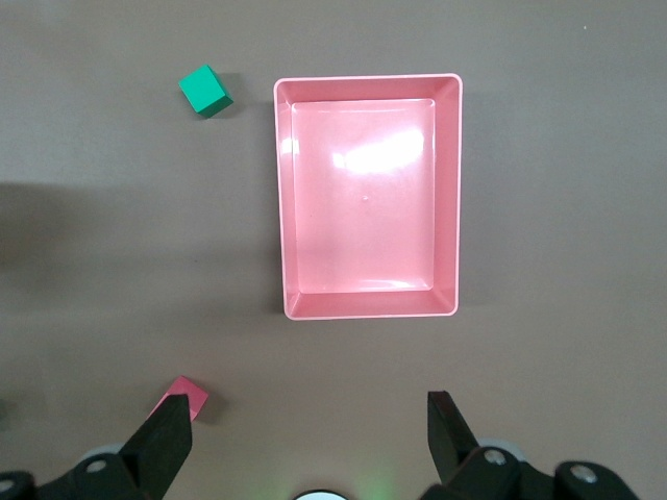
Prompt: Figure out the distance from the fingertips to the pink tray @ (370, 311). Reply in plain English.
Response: The separation between the fingertips and the pink tray @ (370, 311) measures 42.5 centimeters.

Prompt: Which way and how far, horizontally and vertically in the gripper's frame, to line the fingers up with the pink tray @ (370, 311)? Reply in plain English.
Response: To center the pink tray @ (370, 311) on the tool axis, the gripper moves 6.5 centimeters right and 7.6 centimeters down.

